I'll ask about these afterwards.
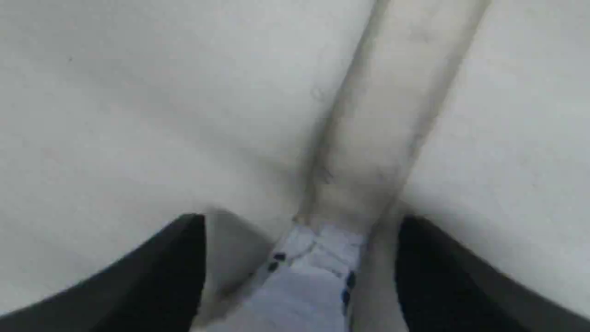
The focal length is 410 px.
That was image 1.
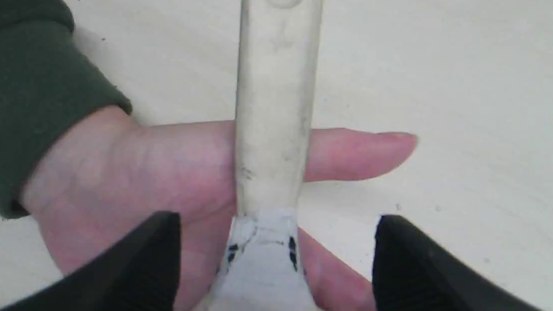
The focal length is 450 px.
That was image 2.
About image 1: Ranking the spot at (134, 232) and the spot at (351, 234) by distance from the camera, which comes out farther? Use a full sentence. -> Between the spot at (134, 232) and the spot at (351, 234), the one lying at greater depth is the spot at (134, 232).
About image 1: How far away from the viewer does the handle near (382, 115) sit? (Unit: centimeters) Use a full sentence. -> Relative to the camera, the handle near (382, 115) sits at a depth of 10.5 cm.
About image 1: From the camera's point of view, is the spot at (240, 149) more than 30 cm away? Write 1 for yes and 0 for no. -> 0
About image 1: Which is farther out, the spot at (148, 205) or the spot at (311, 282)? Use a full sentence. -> When the spot at (148, 205) and the spot at (311, 282) are compared by camera distance, the farther is the spot at (148, 205).
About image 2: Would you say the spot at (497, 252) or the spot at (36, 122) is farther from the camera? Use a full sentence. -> Of the two, the spot at (497, 252) and the spot at (36, 122), the farther is the spot at (497, 252).
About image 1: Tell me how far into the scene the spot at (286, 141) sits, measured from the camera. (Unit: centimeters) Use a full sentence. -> The camera's distance to the spot at (286, 141) comes out to 11.7 cm.
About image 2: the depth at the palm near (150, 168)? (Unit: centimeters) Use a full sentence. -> Along the camera's viewing axis, the palm near (150, 168) is 14.1 cm out.
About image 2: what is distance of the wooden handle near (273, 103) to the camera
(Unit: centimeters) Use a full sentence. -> The wooden handle near (273, 103) sits 12.2 cm from the camera.
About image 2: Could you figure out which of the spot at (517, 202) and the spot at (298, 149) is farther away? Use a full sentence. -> For the spot at (517, 202) versus the spot at (298, 149), the deeper object is the spot at (517, 202).
